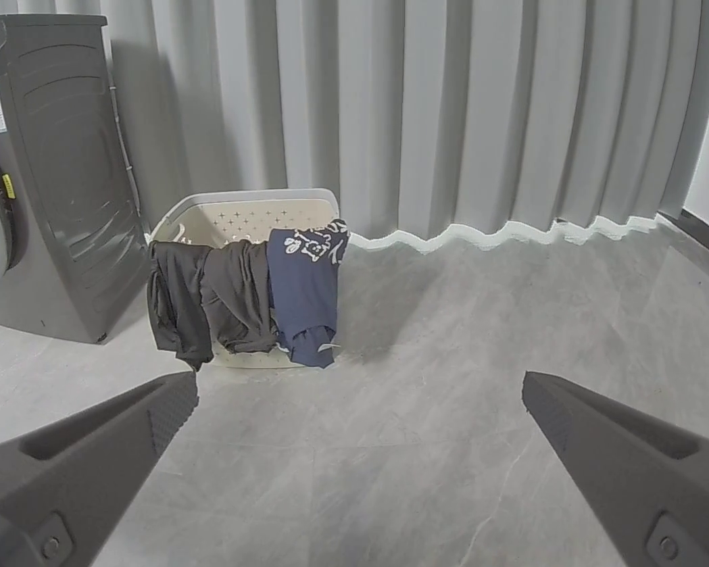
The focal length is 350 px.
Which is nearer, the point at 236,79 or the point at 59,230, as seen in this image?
the point at 59,230

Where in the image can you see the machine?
(9, 169)

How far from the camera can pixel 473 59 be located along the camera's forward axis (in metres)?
0.931

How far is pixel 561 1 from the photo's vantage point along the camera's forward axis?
765mm

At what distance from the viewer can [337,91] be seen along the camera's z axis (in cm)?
98.6

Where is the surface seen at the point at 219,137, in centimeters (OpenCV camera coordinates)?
(-45.6, -47.4, 106.1)

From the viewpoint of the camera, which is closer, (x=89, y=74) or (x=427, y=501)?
(x=427, y=501)

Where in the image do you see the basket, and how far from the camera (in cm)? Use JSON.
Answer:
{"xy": [235, 214], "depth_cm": 84.1}

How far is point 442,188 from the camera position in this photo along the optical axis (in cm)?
114.7

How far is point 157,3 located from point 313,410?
121.1cm

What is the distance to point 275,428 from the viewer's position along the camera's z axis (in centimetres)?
71.4

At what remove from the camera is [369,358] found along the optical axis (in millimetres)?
863

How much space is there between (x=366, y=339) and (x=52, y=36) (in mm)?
1073

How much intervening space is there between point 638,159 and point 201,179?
1639mm

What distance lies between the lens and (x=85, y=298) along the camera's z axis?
0.796 m

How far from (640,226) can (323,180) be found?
54.61 inches

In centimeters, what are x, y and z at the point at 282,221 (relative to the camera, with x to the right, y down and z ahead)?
(-18.0, -15.1, 85.8)

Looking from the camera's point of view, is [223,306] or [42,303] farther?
[42,303]

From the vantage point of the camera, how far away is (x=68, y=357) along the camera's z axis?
82.0 centimetres
